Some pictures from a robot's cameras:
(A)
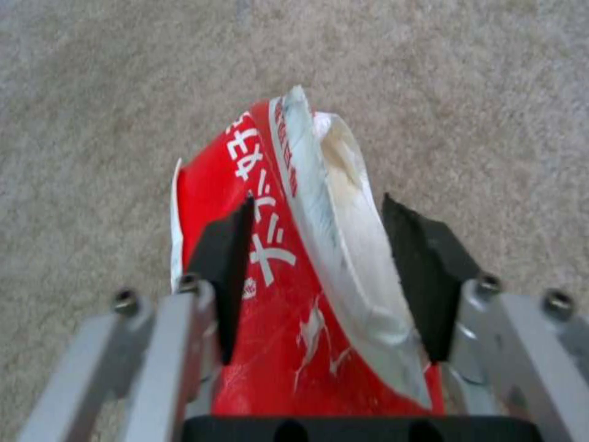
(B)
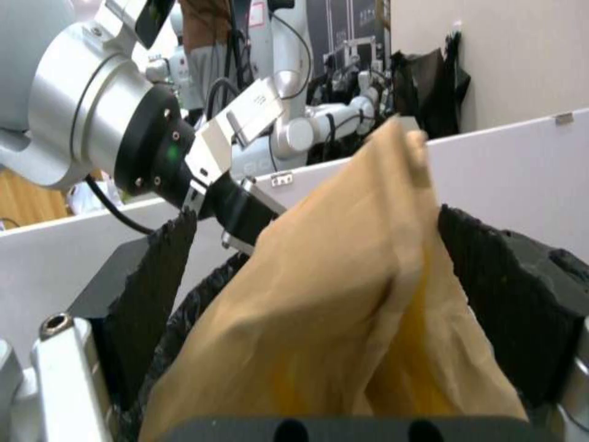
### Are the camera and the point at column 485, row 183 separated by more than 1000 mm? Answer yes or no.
No

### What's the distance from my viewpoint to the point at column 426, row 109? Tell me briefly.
It's 1299 mm away.

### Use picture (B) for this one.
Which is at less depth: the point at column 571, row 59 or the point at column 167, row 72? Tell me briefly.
The point at column 571, row 59 is closer to the camera.

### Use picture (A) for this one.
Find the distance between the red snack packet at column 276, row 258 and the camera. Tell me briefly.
The camera is 127 mm from the red snack packet at column 276, row 258.

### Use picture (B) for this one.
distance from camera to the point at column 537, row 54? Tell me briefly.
Maybe 933 mm.

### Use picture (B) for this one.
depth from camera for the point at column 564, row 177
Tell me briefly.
748 mm or so.

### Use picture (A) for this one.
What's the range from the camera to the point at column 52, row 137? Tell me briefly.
It's roughly 231 mm from the lens.

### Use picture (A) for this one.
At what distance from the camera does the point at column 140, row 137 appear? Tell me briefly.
It's 211 mm away.

